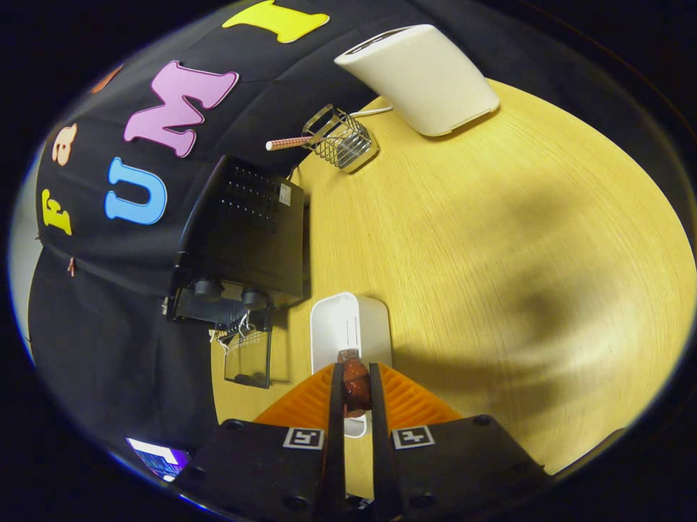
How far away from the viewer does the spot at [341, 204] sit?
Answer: Approximately 0.356m.
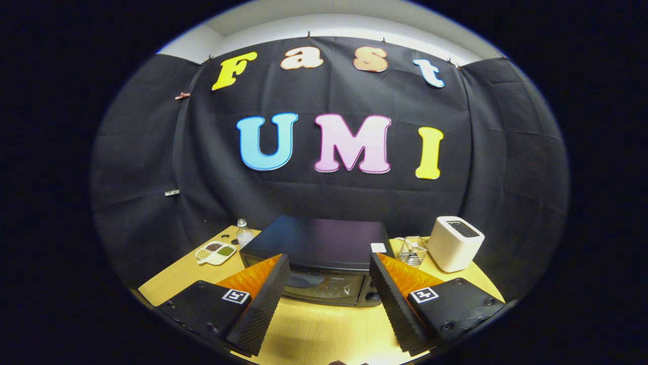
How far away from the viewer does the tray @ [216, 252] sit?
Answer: Approximately 0.483m.
